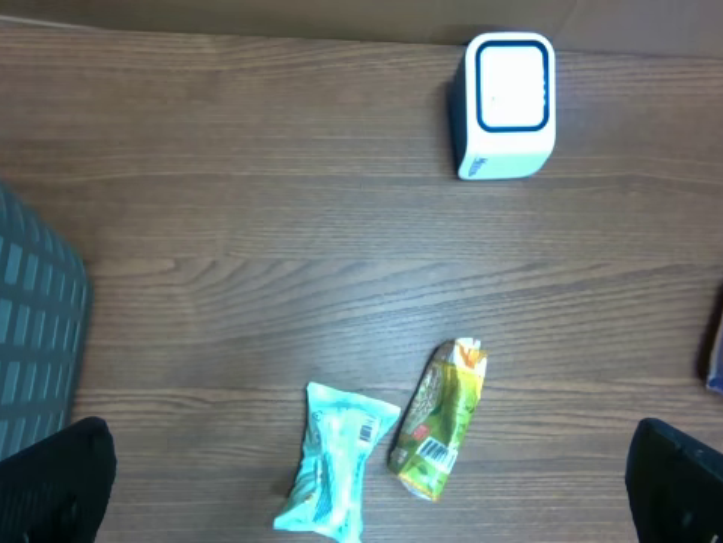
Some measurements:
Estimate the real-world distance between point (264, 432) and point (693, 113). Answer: ~59.4 cm
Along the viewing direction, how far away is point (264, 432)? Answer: ~45.1 cm
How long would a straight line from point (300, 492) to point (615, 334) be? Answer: ~34.8 cm
